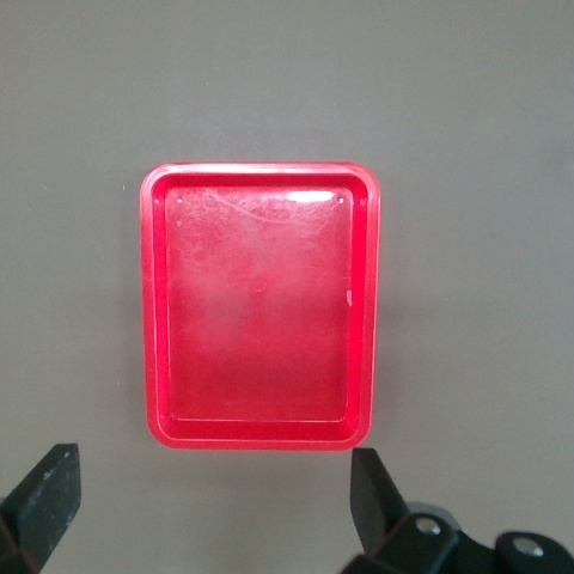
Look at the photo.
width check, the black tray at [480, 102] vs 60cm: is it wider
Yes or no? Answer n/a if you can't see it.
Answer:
n/a
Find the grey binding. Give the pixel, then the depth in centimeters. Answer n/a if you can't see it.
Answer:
n/a
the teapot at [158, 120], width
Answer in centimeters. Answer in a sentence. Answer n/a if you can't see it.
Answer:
n/a
